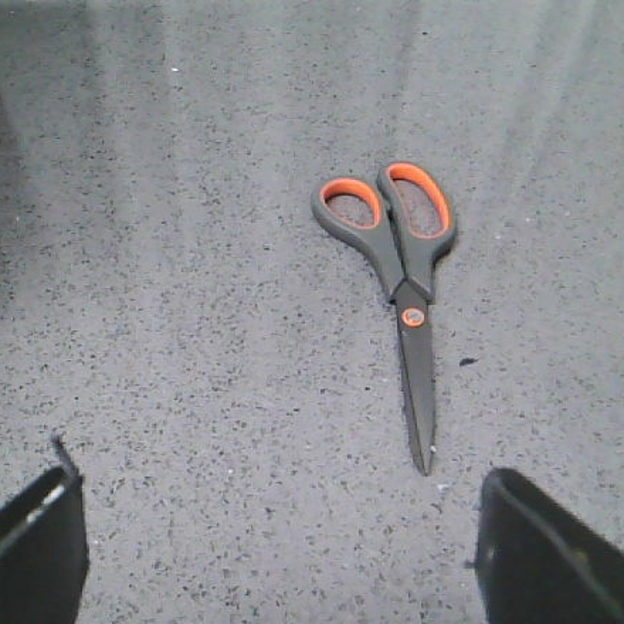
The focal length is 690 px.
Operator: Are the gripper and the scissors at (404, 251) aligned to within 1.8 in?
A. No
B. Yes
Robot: A
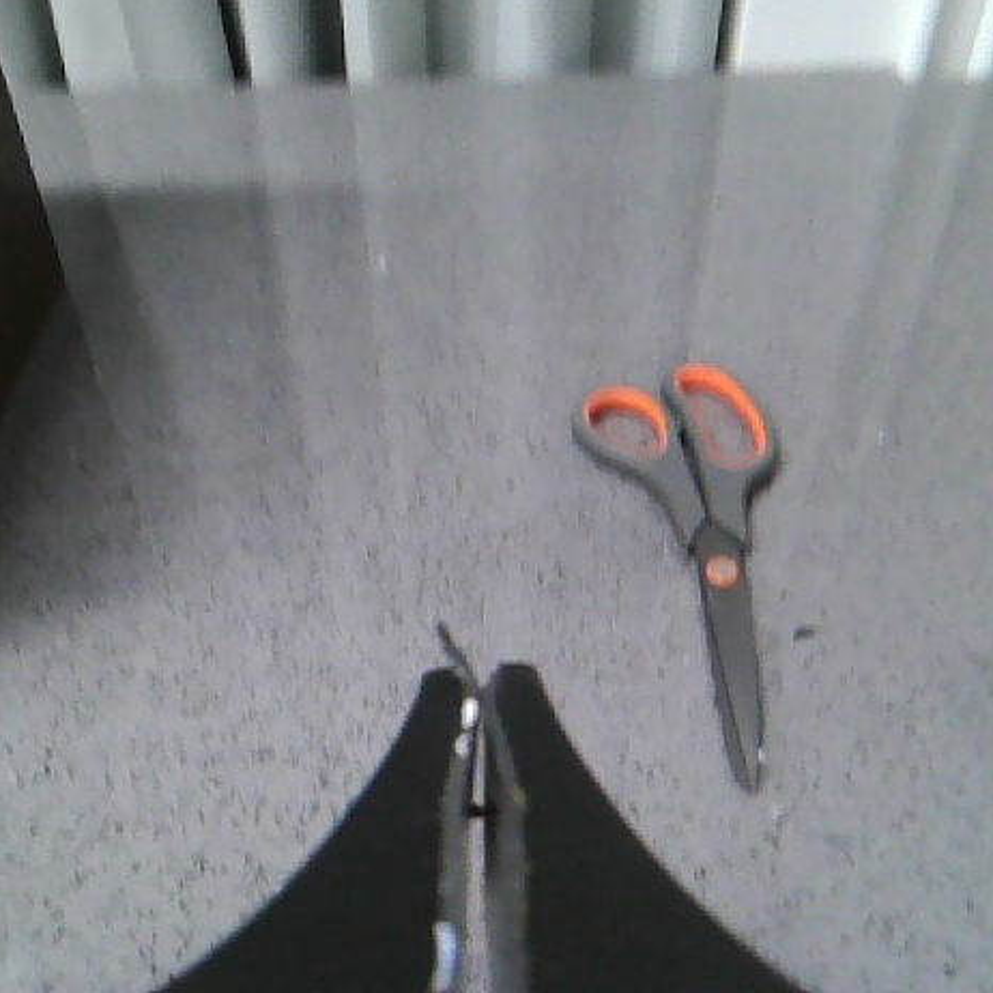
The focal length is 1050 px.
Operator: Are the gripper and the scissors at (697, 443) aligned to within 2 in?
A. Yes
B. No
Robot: B
